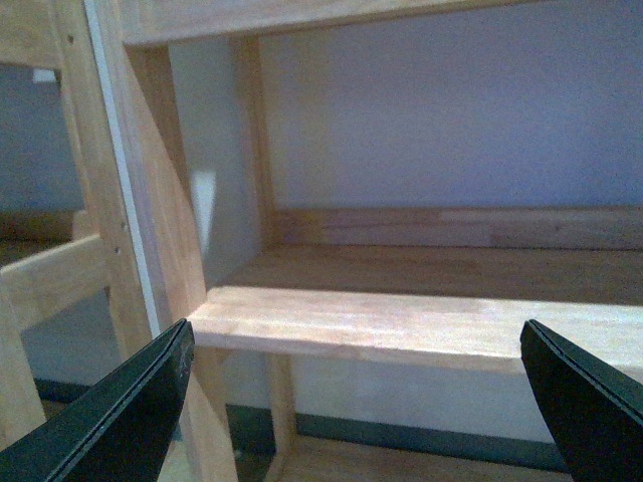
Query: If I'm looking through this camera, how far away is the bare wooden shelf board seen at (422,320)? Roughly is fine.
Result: 38 centimetres
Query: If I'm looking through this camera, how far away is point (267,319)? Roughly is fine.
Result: 39 centimetres
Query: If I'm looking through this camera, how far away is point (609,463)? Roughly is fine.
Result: 7 centimetres
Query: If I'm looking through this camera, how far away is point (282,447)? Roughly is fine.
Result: 73 centimetres
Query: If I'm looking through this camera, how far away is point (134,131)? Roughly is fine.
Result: 33 centimetres
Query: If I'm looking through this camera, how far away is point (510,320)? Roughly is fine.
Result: 37 centimetres
